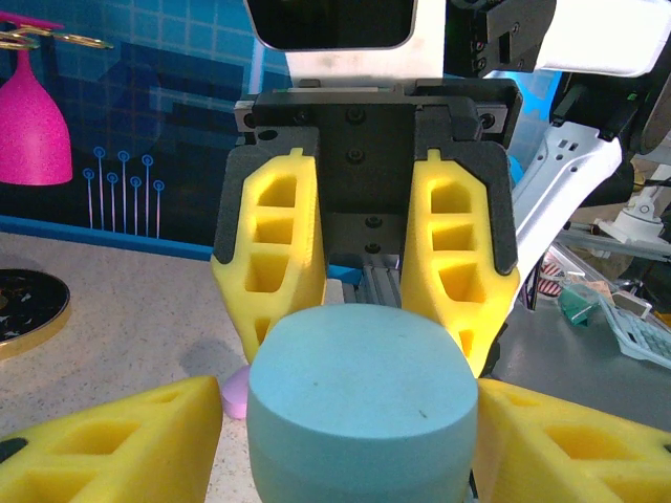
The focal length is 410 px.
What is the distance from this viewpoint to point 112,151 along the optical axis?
2.100ft

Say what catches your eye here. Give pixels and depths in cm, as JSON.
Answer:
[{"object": "case", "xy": [362, 403], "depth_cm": 5.9}]

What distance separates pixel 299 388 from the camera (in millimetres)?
63

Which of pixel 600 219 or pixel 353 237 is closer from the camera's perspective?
pixel 353 237

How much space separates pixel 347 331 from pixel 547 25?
0.216 metres

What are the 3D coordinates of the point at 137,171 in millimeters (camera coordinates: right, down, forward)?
(-319, -129, 655)

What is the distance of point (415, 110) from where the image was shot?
125 mm

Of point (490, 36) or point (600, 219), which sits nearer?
point (490, 36)

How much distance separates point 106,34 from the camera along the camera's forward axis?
0.568 m

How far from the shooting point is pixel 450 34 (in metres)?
0.204

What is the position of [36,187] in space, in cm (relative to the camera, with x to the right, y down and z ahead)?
(-48.9, -10.4, 66.0)

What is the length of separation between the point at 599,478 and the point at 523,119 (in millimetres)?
691

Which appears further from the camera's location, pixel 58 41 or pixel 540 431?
pixel 58 41

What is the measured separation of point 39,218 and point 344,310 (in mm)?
779

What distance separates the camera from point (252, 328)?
9.8 centimetres

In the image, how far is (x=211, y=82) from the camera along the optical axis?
0.602 metres

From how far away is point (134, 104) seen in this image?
611mm

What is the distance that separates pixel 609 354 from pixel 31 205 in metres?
0.972
